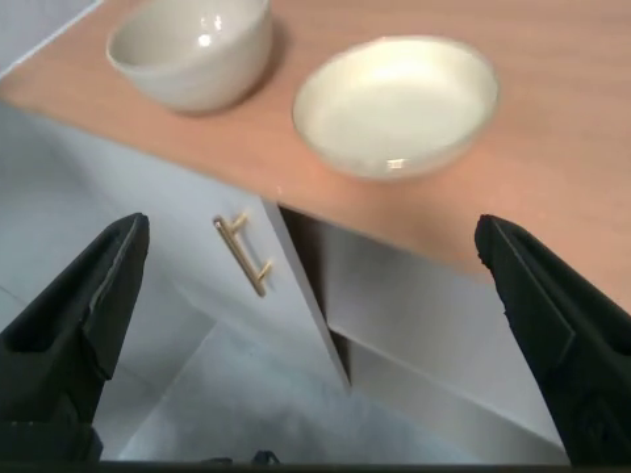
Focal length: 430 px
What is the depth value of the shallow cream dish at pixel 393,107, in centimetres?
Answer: 30.7
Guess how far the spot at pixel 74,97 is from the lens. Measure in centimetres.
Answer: 38.6
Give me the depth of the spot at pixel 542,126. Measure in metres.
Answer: 0.276
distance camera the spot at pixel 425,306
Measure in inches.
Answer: 23.8
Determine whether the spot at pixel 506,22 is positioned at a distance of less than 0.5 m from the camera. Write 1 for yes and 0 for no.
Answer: 1
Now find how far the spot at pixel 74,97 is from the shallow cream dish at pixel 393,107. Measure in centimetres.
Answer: 29.3
